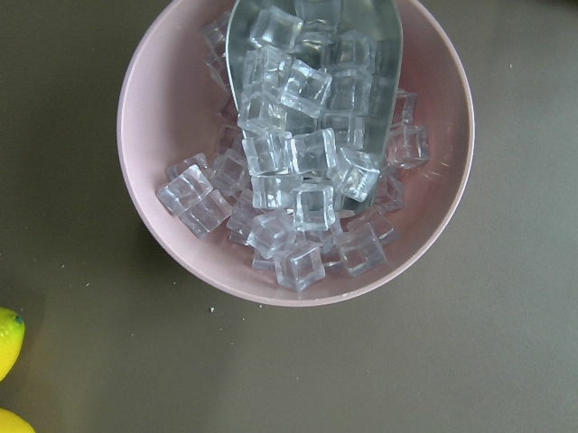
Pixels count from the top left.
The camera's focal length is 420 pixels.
[request] Which has the larger distance to the camera, the point at 545,271 or the point at 280,38?
(a) the point at 545,271
(b) the point at 280,38
[reply] (a) the point at 545,271
[request] What's the camera depth reading for the point at 367,299?
(a) 490mm
(b) 325mm
[reply] (b) 325mm
[request] Let me know the depth of the point at 93,157.
(a) 586mm
(b) 330mm
(c) 185mm
(d) 1043mm
[reply] (b) 330mm
[request] Give me the depth of the point at 218,292.
(a) 155mm
(b) 325mm
(c) 74mm
(d) 35mm
[reply] (b) 325mm
[request] If I drew a straight line from the point at 93,157 to the point at 545,271, how long would it be?
(a) 367mm
(b) 221mm
(c) 134mm
[reply] (a) 367mm
[request] i need the depth for the point at 209,377
(a) 181mm
(b) 322mm
[reply] (b) 322mm
[request] need distance the point at 218,292 to the point at 280,38
(a) 394mm
(b) 190mm
[reply] (b) 190mm
